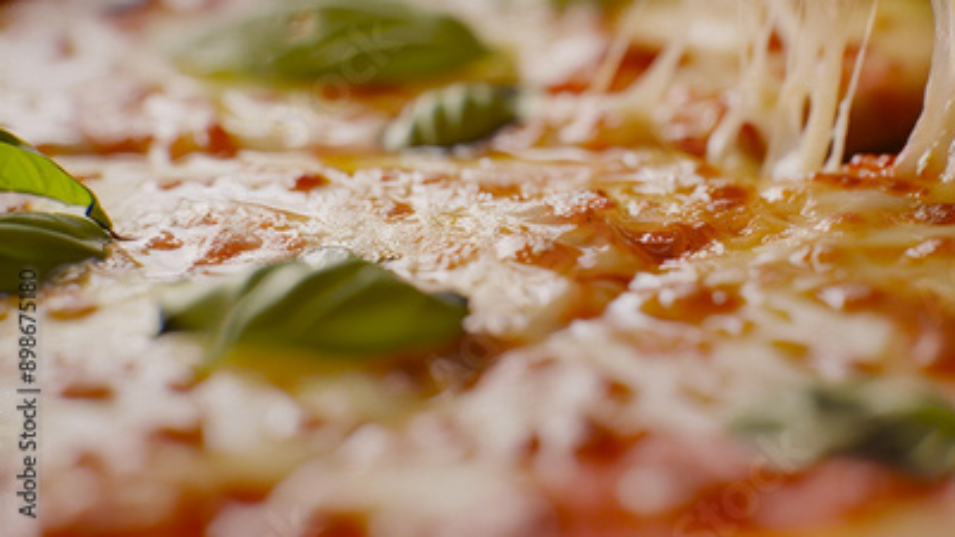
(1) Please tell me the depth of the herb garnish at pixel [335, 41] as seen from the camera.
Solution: approximately 30.5 centimetres
